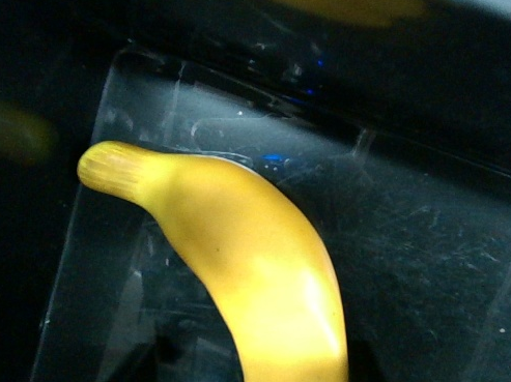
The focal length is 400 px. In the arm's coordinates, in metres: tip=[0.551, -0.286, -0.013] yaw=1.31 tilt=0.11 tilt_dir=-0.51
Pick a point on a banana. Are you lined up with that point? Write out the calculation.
Banana: at (259, 257)
Spot straight below the gripper: (254, 357)
Offset right in the image: about 0.007 m
Offset up in the image: about 0.058 m
Image right, in the arm's axes = (cos(yaw), sin(yaw)) = (cos(1.31), sin(1.31)) = (0.258, 0.966)
Image up, in the arm's axes = (-sin(yaw), cos(yaw)) = (-0.966, 0.258)
Move = offset right * image right + offset up * image up = 0.007 * (0.258, 0.966) + 0.058 * (-0.966, 0.258) = (-0.054, 0.022) m
New position = tip + move = (0.551, -0.286) + (-0.054, 0.022) = (0.497, -0.264) m
Length of the move = sqrt((-0.054)^2 + 0.022^2) = 0.058 m
Lined up (within 0.02 m)? 0.058 >= 0.02, so no
